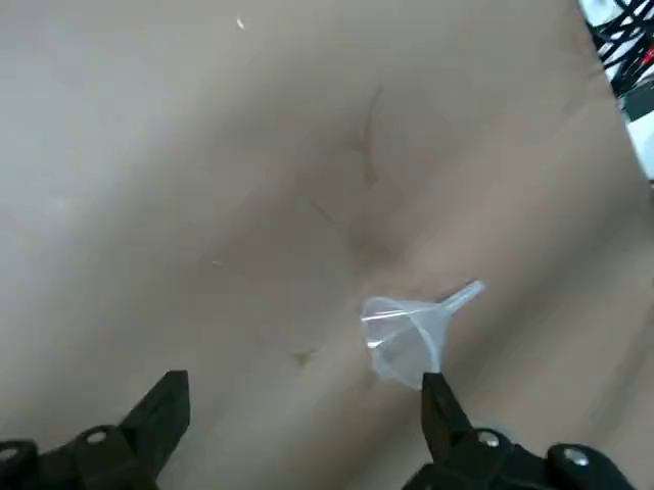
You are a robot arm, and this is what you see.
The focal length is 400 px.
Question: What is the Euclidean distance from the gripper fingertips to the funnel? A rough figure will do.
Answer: 10 in

